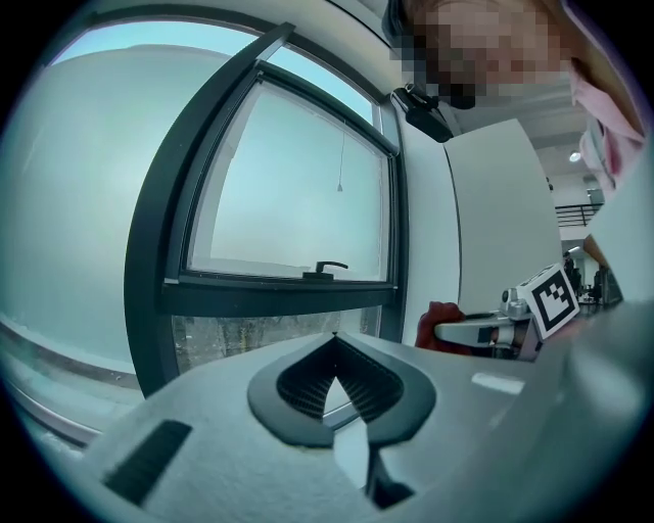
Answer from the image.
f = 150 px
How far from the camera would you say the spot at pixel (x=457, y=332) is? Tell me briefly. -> Approximately 6.1 inches.
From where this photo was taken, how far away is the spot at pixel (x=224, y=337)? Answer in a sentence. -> The spot at pixel (x=224, y=337) sits about 14.6 inches away.
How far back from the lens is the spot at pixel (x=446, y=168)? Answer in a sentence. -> The spot at pixel (x=446, y=168) sits about 25.0 inches away.
